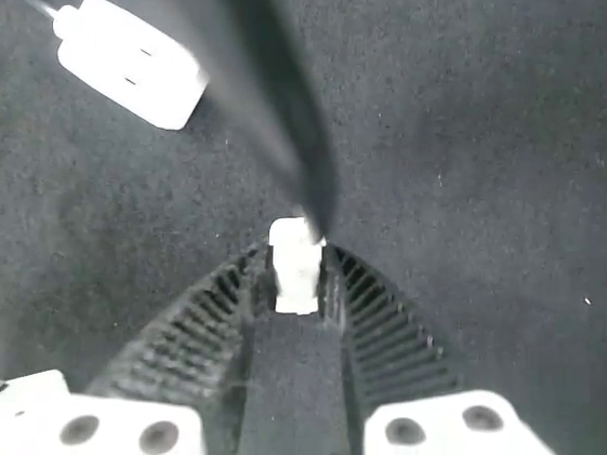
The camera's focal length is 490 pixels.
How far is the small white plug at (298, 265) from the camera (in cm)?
12.8
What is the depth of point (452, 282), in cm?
20.7
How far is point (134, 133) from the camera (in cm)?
20.2
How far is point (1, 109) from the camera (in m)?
0.20
